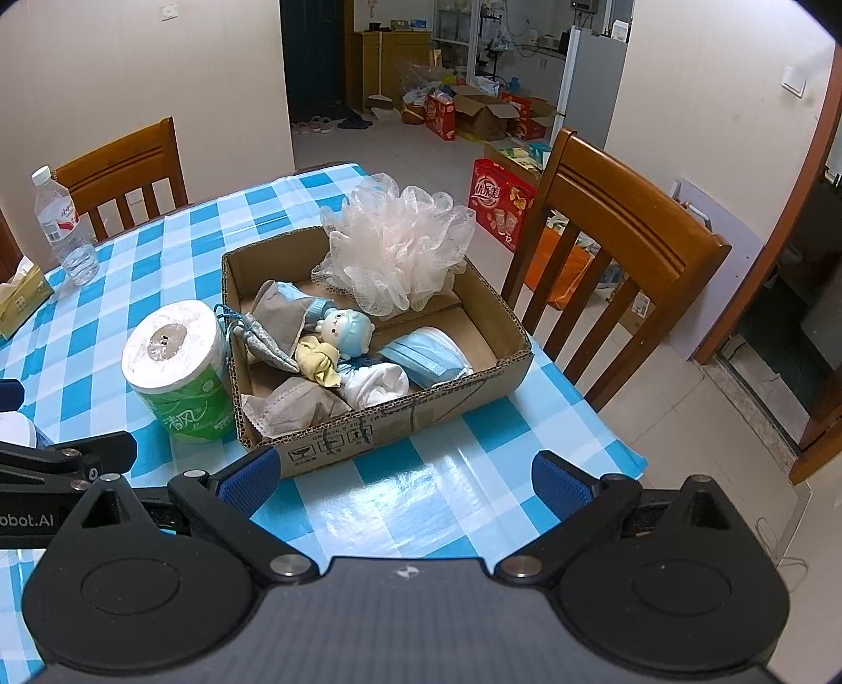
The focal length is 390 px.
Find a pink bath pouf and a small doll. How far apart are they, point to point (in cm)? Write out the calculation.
Pink bath pouf: at (399, 247), depth ~ 36.5 cm
Small doll: at (342, 337), depth ~ 36.4 cm
Offset across the image ~ 10.2 cm
Depth offset = 36.5 - 36.4 = 0.1 cm
Straight-line distance = sqrt(offset across the image**2 + depth offset**2) = sqrt(10.2**2 + 0.1**2) = 10.2 cm
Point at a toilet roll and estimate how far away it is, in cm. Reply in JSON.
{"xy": [178, 368], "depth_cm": 27.8}
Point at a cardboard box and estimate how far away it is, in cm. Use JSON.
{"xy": [399, 421], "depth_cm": 32.3}
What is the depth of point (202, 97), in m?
1.47
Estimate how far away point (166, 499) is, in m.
0.08
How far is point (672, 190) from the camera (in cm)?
122.4
